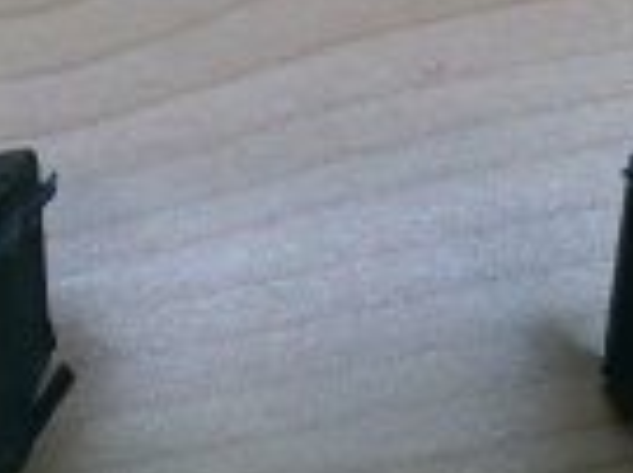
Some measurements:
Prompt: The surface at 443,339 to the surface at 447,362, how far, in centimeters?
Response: 0.3 cm.

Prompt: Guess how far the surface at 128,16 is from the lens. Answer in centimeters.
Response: 12.9 cm.

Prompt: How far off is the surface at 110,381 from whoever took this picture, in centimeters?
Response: 10.7 cm.

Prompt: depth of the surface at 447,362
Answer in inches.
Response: 4.4 in.

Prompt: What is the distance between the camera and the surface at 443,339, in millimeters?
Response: 113 mm.

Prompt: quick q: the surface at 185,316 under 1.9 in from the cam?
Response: Nope.

